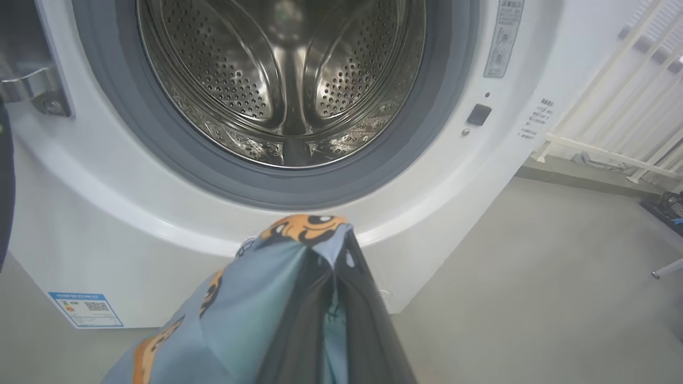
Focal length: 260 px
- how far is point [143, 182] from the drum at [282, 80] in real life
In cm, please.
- 38.6 centimeters
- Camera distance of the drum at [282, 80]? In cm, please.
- Around 55.8 centimeters.
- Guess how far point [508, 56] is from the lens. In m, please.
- About 0.262 meters.
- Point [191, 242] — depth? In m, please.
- 0.320 meters from the camera.
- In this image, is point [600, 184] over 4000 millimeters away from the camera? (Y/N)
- N
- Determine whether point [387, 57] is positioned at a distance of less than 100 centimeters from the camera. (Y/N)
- Y
